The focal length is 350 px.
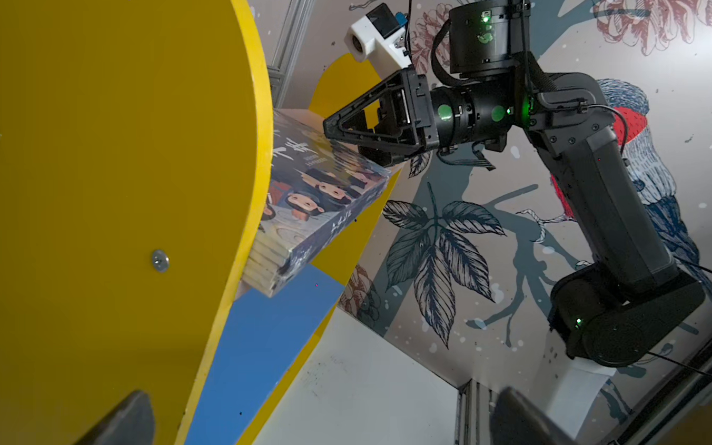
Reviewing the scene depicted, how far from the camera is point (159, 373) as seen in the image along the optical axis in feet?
0.61

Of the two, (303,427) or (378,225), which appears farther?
(378,225)

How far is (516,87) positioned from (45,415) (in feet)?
1.52

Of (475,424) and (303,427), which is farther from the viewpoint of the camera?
(475,424)

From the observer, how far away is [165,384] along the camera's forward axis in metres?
0.19

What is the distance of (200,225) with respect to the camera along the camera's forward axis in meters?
0.15

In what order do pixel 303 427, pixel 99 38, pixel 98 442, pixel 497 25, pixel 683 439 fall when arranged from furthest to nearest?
pixel 683 439
pixel 303 427
pixel 497 25
pixel 99 38
pixel 98 442

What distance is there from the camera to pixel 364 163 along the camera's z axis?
0.35 metres

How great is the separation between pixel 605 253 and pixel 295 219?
370mm

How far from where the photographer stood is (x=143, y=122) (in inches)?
5.89

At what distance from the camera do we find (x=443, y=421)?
75.1 centimetres

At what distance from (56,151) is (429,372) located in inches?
33.01

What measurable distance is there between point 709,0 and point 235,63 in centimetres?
79.3

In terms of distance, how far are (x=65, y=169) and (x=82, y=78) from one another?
0.05m

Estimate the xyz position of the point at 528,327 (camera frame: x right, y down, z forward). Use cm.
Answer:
(36.8, 20.8, 82.6)

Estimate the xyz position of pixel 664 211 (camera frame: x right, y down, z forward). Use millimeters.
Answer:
(545, -21, 694)

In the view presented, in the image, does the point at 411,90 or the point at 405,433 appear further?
the point at 405,433

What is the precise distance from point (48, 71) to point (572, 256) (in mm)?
842

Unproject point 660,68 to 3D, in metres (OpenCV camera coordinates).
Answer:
(0.501, -0.241, 0.632)

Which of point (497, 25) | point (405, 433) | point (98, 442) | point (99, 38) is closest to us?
point (98, 442)

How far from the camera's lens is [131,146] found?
0.15 m

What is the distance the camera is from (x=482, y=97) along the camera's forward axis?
36.0cm

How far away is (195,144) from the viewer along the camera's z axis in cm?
14.5
